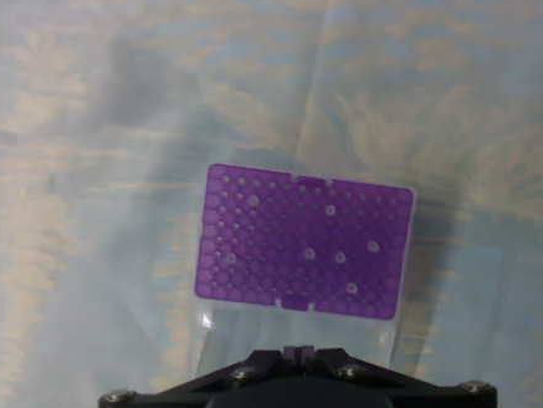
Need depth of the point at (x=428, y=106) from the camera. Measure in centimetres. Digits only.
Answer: 35.4
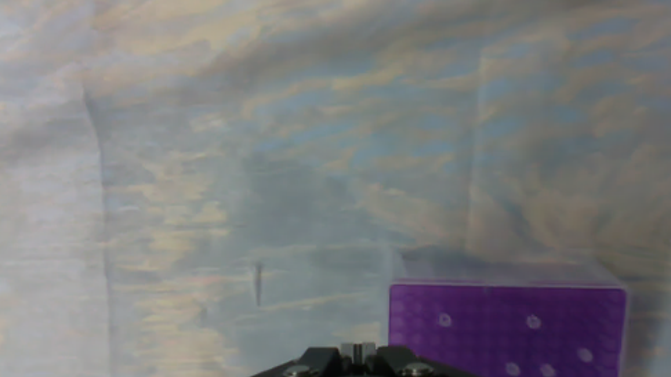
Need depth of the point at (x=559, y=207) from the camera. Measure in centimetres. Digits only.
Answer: 34.4
